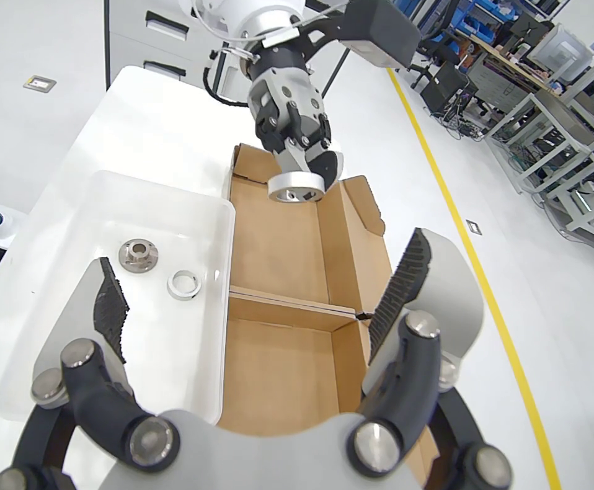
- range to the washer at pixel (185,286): 44.0 centimeters
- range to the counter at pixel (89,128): 51.8 centimeters
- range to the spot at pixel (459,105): 350.0 centimeters
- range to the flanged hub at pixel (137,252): 42.7 centimeters
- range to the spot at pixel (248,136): 71.1 centimeters
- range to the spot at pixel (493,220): 262.0 centimeters
